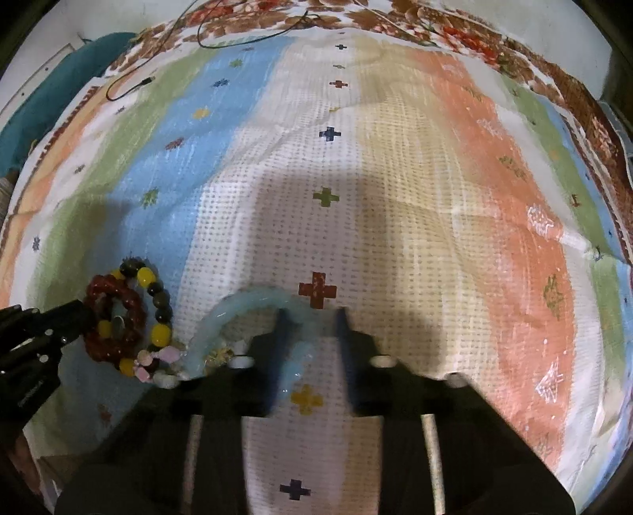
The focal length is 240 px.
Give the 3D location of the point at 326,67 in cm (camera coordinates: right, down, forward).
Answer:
(1.3, -23.2, 22.8)

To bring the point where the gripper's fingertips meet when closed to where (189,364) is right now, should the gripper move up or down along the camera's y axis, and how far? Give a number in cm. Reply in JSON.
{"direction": "down", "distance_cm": 2.0}

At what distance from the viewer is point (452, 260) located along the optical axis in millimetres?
129

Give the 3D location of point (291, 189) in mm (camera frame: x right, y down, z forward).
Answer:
(-15, -43, 148)

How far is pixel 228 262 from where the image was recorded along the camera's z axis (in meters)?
0.132

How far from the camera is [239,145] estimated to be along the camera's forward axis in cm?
16.9

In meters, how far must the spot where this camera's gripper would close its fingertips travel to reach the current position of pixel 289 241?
0.049

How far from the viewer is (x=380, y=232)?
13.6 cm

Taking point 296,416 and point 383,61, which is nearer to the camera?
point 296,416

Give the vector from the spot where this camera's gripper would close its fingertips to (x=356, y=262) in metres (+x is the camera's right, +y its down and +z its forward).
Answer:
(0.020, -0.035, 0.000)

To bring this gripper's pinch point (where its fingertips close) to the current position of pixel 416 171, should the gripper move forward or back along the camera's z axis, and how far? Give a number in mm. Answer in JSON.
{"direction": "forward", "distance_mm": 24}

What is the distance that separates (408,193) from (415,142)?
0.053 m

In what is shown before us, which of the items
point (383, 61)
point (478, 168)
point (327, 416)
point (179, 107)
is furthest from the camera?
point (383, 61)

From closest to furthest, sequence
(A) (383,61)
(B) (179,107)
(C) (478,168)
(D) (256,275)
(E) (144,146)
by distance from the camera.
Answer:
(D) (256,275), (C) (478,168), (E) (144,146), (B) (179,107), (A) (383,61)

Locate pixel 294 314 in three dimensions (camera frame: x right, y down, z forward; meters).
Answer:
(-0.011, 0.028, 0.120)

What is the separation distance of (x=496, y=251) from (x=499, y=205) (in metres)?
0.043

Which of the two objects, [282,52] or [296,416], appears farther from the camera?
[282,52]

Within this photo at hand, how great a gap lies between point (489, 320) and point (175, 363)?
18.5 cm

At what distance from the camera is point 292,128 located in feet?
0.581

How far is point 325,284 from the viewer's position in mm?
126

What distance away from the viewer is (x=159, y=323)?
0.392ft

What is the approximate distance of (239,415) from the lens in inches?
2.23

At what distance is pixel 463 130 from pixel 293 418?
270 millimetres

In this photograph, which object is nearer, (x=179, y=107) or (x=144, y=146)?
(x=144, y=146)

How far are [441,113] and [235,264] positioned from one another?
0.763 ft

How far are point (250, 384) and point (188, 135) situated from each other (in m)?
0.212

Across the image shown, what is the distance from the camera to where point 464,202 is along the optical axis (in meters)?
0.145
